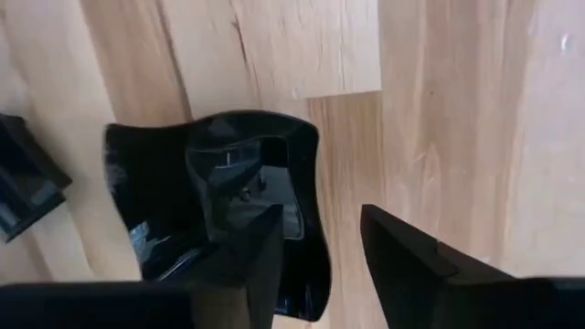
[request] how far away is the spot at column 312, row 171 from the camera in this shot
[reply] 4.9 inches.
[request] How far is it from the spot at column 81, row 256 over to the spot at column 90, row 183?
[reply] 2.2 inches.
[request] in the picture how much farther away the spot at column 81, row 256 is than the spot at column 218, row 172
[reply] 2.6 inches.
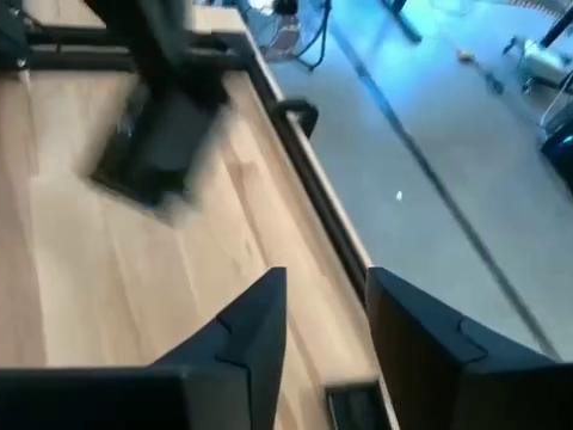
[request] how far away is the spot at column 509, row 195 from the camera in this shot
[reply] 86.3 inches.
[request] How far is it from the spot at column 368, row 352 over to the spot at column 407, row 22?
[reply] 126.4 inches.
